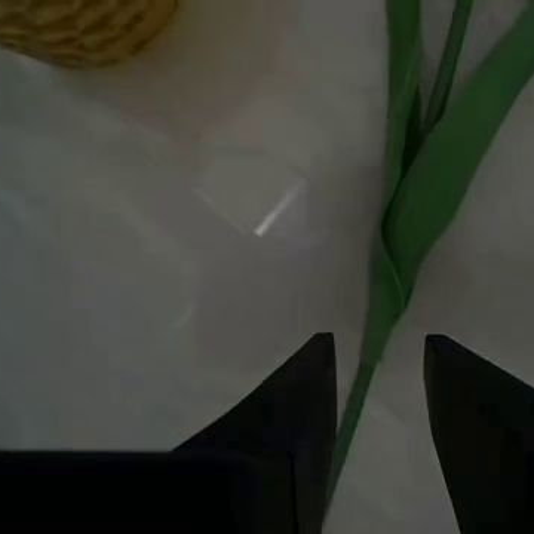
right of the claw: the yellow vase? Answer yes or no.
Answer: no
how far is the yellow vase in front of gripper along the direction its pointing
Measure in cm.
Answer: approximately 2.9cm
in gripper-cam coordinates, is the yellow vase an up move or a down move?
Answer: up
